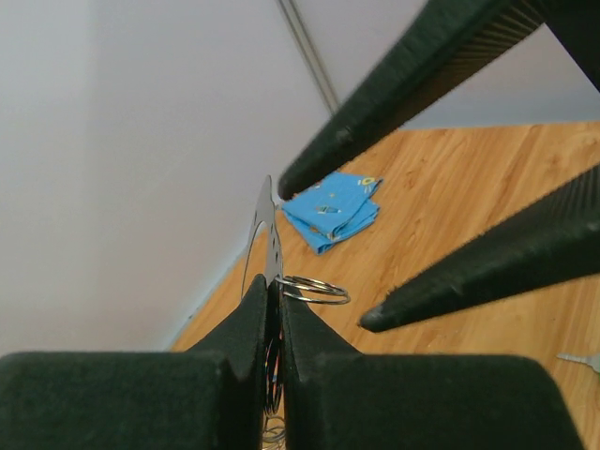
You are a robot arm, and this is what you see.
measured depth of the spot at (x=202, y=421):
33 mm.
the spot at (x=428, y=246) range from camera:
663 mm.
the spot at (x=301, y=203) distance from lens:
868 mm.
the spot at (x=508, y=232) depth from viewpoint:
68 mm.
